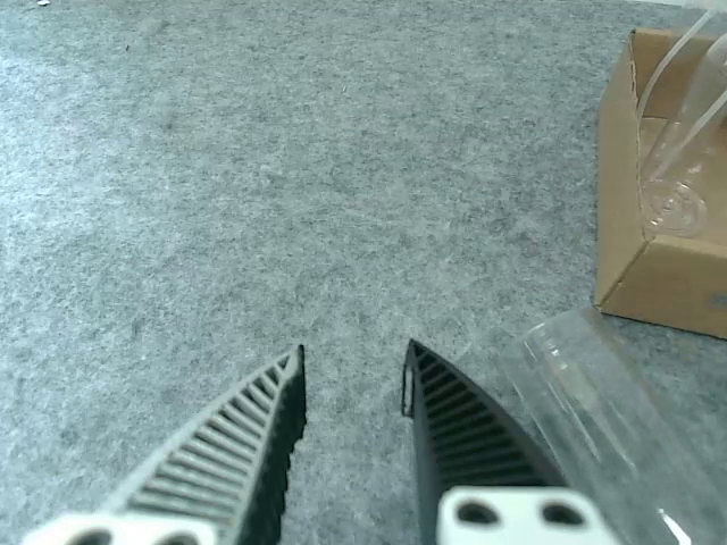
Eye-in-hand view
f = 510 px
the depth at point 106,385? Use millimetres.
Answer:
210 millimeters
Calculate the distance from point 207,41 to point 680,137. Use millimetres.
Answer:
288 millimeters
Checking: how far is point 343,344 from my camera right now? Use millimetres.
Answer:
223 millimeters
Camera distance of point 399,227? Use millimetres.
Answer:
256 millimeters
